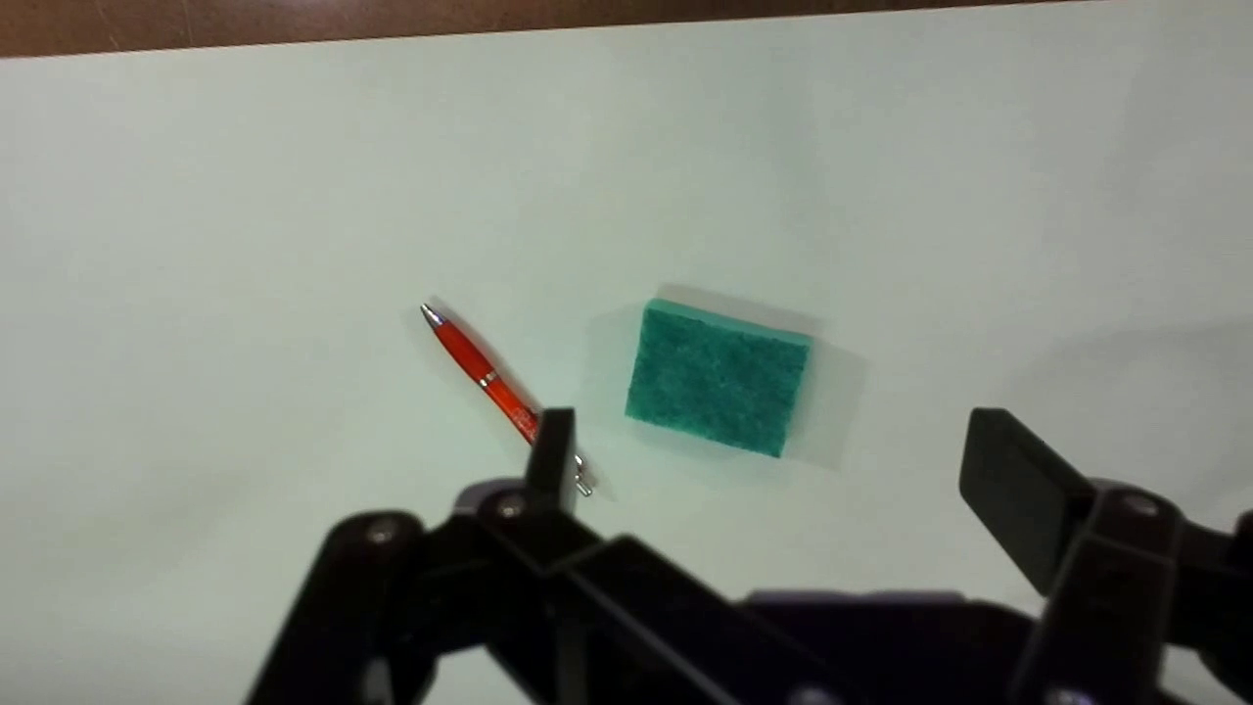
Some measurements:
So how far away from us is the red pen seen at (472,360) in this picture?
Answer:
Around 39.2 centimeters.
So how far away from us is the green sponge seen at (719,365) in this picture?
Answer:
Around 35.3 centimeters.
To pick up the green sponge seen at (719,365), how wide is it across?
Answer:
Around 8.1 centimeters.
